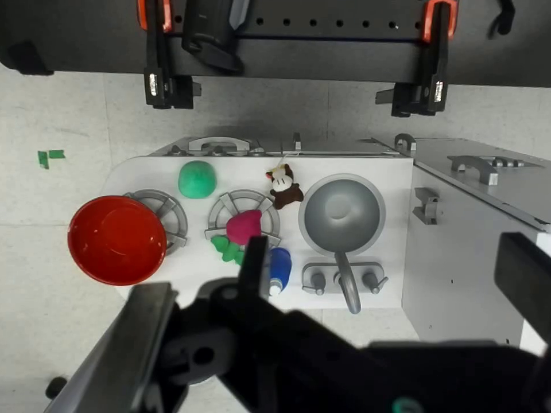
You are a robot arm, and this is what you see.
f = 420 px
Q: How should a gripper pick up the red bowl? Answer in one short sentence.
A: Pinch it gently by the rim and keep it level while lifting.
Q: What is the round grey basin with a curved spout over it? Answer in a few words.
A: A toy kitchen sink
Q: Quick one: the spot at pixel [213, 398] or the bottle seen at [280, 268], which is farther out from the camera?
A: the spot at pixel [213, 398]
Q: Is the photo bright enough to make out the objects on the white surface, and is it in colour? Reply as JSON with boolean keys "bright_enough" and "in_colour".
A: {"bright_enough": true, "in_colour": true}
Q: Which is further into the scene, the spot at pixel [360, 255] or the spot at pixel [42, 145]?
A: the spot at pixel [42, 145]
Q: Estimate the true distance between the bottle seen at [280, 268] and the grey sink seen at [342, 215]. (Unit: centimeters)
A: around 15.8 cm
